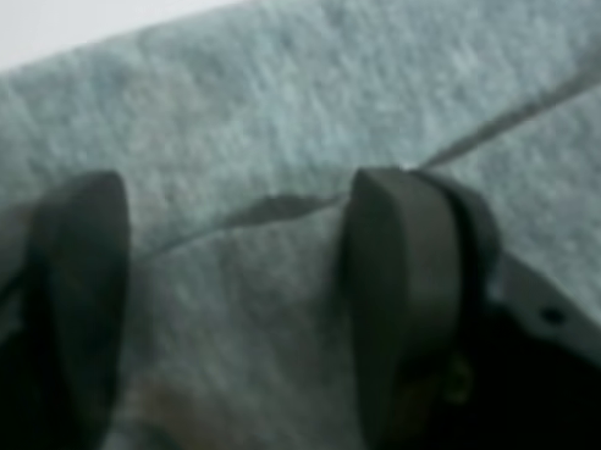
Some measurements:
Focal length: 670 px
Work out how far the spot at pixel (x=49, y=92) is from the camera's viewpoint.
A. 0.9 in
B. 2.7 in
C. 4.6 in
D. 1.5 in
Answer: C. 4.6 in
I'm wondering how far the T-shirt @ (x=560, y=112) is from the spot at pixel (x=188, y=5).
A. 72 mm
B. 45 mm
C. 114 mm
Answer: A. 72 mm
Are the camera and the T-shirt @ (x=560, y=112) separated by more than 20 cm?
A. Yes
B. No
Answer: B. No
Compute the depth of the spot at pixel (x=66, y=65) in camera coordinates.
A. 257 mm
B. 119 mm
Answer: B. 119 mm
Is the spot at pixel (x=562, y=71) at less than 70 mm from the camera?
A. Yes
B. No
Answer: B. No
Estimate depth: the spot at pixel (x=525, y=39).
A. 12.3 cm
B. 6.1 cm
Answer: A. 12.3 cm
